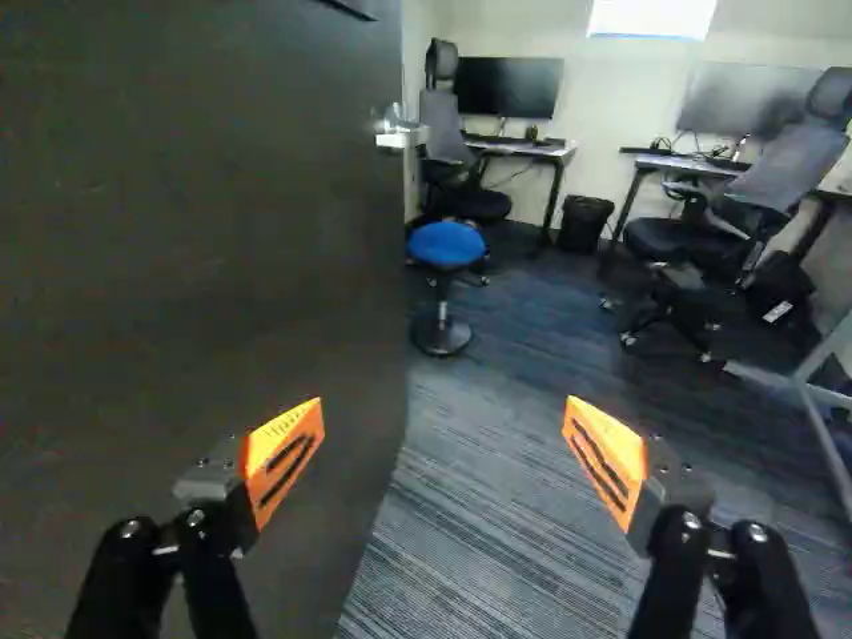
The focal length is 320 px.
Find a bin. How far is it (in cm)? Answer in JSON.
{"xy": [582, 222], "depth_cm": 249.5}
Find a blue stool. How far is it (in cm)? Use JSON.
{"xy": [446, 245], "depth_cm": 129.4}
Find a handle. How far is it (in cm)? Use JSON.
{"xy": [401, 131], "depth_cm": 53.4}
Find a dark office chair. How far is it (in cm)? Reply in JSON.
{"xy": [469, 199], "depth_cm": 199.0}
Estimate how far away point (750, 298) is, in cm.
209.4
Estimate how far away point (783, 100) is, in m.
1.73
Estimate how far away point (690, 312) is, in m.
1.90
